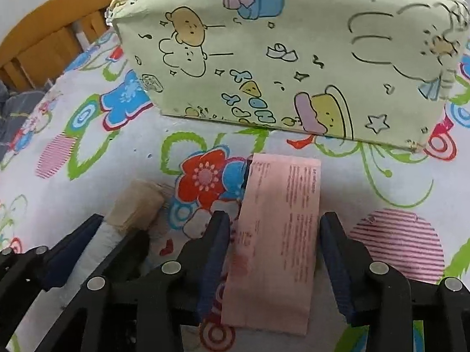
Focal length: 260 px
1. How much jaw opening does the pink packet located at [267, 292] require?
37 mm
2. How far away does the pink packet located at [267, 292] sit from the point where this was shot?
101 mm
